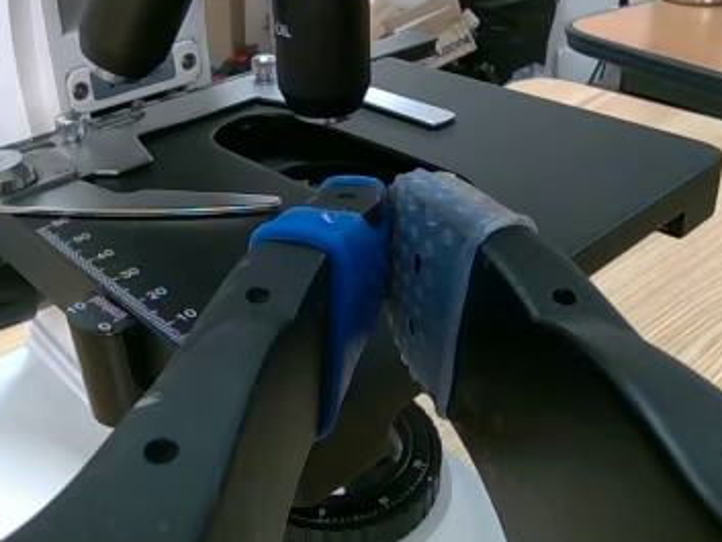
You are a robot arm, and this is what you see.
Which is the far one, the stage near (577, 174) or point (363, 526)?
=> point (363, 526)
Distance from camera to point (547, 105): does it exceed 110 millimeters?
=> yes
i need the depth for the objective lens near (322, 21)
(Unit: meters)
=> about 0.168 meters
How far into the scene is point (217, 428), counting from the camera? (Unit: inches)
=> about 2.9 inches
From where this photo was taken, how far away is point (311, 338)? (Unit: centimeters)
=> about 10.1 centimeters
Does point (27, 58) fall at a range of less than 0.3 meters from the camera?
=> yes
